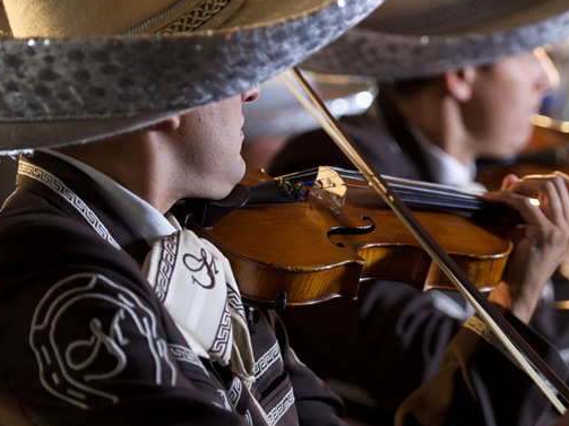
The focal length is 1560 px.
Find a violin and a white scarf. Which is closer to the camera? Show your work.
Violin: at (370, 238), depth ≈ 156.8 cm
White scarf: at (201, 300), depth ≈ 136.4 cm
Comparison: 136.4 < 156.8
Closer: white scarf
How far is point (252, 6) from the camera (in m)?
1.40
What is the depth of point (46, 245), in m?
1.29
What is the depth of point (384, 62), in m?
2.15
